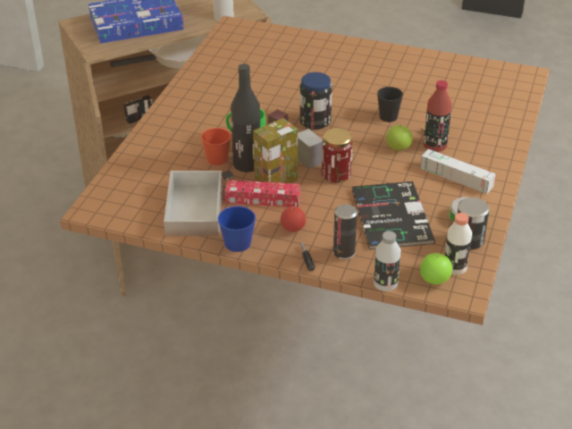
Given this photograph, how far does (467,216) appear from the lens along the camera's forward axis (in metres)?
2.33

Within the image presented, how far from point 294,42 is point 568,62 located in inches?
79.74

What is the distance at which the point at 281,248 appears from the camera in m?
2.48

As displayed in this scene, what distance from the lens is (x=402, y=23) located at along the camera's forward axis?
507.5 centimetres

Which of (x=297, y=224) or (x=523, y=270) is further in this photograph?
(x=523, y=270)

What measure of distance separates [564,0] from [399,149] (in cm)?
288.7

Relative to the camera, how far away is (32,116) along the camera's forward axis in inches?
175.25

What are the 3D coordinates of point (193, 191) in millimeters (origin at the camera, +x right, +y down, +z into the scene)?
(-239, -59, 2645)

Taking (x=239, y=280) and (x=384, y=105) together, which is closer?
(x=384, y=105)

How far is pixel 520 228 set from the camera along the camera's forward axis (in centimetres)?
385.8

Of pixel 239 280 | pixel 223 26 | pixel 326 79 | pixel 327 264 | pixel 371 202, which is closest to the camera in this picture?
pixel 327 264

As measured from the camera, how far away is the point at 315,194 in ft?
8.66

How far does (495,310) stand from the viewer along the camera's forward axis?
3520mm

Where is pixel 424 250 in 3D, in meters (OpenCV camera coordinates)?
(0.333, 0.087, 2.468)

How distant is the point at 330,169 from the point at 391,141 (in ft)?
0.71

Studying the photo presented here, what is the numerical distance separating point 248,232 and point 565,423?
1329 mm

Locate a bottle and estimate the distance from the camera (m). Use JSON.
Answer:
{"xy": [387, 263], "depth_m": 2.305}

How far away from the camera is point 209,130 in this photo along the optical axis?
2.74 m
